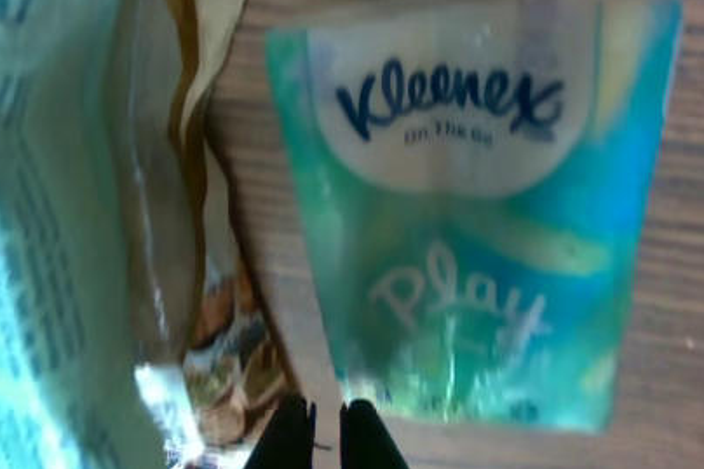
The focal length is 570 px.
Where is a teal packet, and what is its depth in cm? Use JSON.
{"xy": [471, 81], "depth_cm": 7.1}
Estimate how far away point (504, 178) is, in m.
0.076
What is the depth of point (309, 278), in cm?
13.0
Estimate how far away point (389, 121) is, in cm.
7.5
